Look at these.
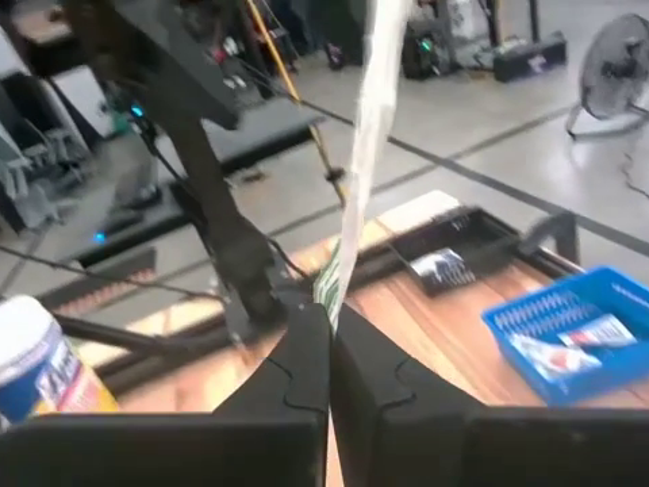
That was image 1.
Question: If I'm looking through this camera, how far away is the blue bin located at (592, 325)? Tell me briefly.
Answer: Estimated at 506 millimetres.

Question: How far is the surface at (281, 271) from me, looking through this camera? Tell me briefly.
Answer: 701 millimetres from the camera.

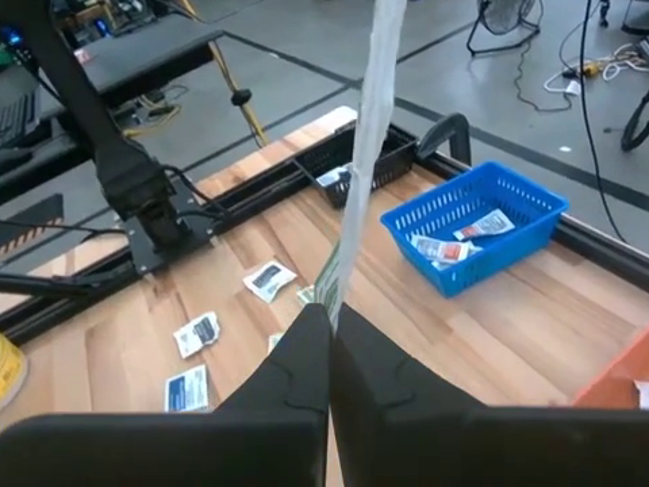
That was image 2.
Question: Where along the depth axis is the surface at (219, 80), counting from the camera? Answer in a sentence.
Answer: Its depth is about 3734 millimetres.

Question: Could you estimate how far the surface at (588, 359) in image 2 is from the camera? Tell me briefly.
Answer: Somewhere near 387 millimetres.

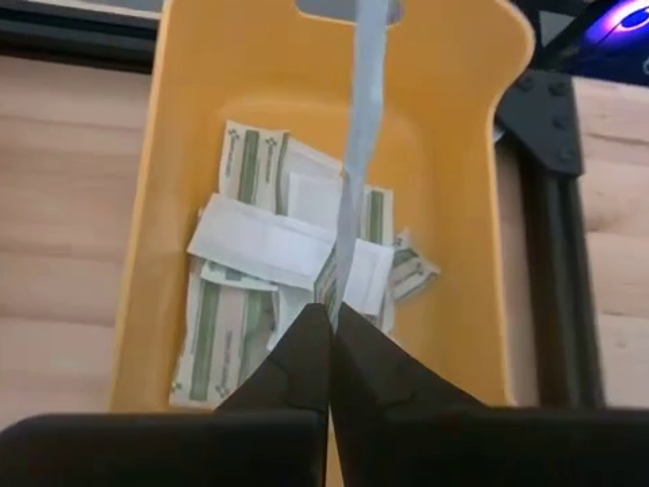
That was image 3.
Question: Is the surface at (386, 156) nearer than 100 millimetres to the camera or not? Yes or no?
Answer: No.

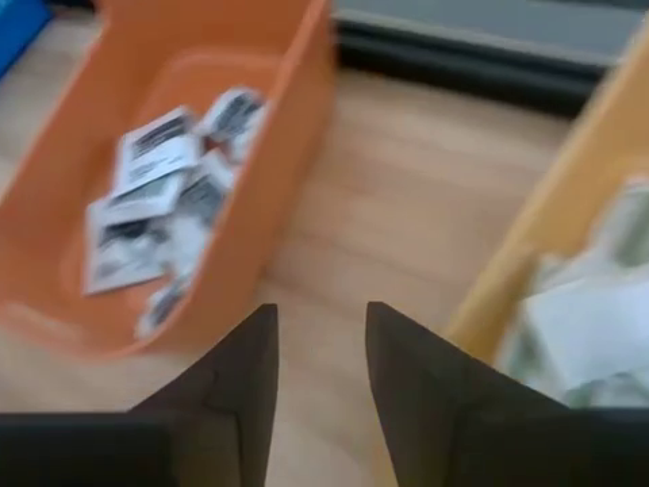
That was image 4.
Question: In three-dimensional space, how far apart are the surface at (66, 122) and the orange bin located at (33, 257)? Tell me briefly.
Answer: Just about 75 millimetres.

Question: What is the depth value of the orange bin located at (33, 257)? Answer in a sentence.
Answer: It's roughly 220 millimetres from the lens.

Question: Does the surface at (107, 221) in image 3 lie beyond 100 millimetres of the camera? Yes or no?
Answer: Yes.

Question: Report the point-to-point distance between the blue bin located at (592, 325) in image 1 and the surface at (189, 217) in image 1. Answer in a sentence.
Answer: That's roughly 854 millimetres.

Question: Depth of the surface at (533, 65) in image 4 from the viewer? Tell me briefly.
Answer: 220 millimetres from the camera.

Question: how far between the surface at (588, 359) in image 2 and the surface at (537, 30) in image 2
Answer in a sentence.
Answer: It comes to 2982 millimetres.

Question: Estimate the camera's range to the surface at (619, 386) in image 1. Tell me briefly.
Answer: Somewhere near 440 millimetres.

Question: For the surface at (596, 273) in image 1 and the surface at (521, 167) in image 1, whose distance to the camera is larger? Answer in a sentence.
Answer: The surface at (521, 167) in image 1 is the more distant one.

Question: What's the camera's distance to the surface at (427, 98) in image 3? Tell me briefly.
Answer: Estimated at 221 millimetres.

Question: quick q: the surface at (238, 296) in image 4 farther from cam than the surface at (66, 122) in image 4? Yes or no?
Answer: No.

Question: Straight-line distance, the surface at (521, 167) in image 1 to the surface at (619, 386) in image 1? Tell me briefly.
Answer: Just about 2468 millimetres.

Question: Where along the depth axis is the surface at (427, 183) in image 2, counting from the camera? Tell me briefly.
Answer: Estimated at 615 millimetres.

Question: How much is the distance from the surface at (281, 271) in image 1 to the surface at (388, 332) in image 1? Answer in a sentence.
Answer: It comes to 203 millimetres.

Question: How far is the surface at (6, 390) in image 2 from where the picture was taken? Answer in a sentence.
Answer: The depth is 493 millimetres.

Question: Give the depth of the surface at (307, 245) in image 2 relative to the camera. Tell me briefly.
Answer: Estimated at 581 millimetres.

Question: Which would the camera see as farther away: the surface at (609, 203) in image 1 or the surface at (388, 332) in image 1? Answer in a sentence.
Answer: The surface at (609, 203) in image 1 is farther.

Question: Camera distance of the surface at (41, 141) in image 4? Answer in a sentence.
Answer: Its depth is about 215 millimetres.

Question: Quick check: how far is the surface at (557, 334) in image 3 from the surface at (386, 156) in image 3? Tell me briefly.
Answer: Around 122 millimetres, point to point.

